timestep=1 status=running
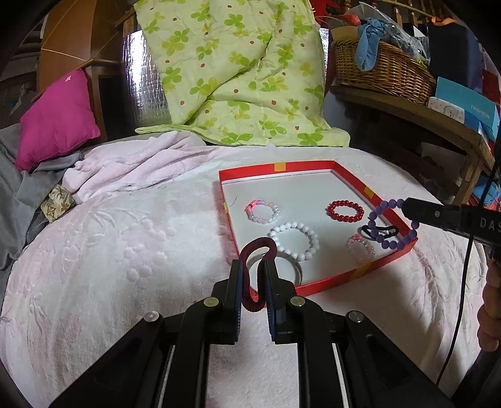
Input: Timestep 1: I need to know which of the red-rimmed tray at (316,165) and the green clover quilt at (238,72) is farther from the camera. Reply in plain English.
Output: Between the red-rimmed tray at (316,165) and the green clover quilt at (238,72), the more distant from the lens is the green clover quilt.
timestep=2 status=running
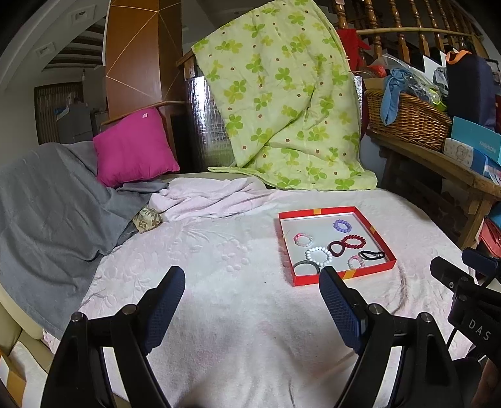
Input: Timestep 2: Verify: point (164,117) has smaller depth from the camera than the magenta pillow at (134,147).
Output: No.
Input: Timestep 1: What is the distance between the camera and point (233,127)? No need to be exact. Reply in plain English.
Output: Looking through the camera, point (233,127) is about 656 mm away.
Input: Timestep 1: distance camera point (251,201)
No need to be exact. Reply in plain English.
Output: The estimated depth of point (251,201) from the camera is 322 mm.
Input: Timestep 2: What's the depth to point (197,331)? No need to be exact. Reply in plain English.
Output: Looking through the camera, point (197,331) is about 304 mm away.
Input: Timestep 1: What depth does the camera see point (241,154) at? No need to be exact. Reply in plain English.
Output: The camera depth at point (241,154) is 517 mm.
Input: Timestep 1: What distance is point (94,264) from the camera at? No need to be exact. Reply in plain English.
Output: Point (94,264) lies at roughly 210 mm from the camera.
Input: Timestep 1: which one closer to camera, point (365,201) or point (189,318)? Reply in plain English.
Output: Comparing point (365,201) and point (189,318), the smaller distance from the camera belongs to point (189,318).
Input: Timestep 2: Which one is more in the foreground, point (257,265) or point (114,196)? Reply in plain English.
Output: Of point (257,265) and point (114,196), the shallower in depth is point (257,265).
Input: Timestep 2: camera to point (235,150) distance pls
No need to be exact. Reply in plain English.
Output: Point (235,150) appears at a camera distance of 1026 mm.
